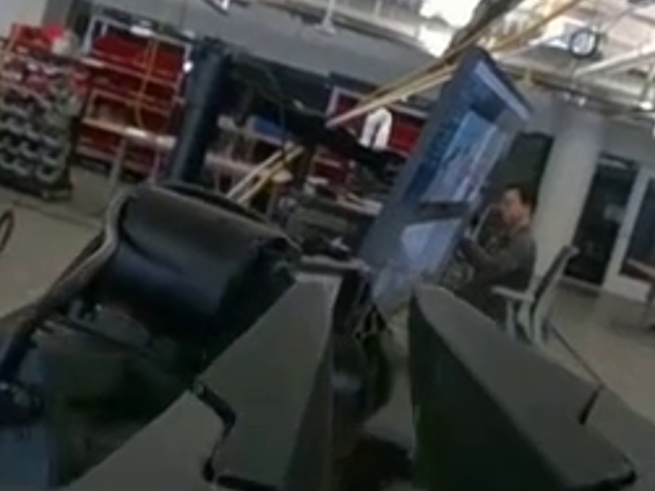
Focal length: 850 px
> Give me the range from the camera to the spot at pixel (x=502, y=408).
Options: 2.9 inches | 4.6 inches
2.9 inches
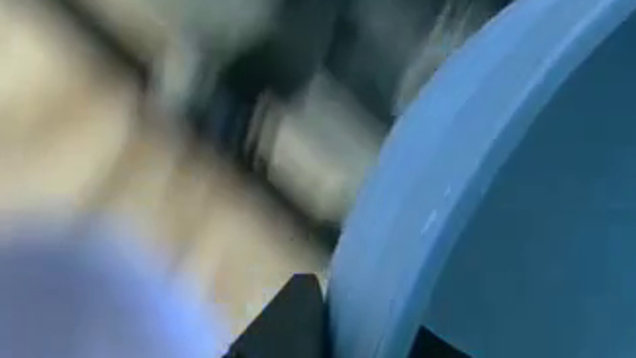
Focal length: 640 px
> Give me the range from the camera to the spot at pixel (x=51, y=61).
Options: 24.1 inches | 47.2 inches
24.1 inches
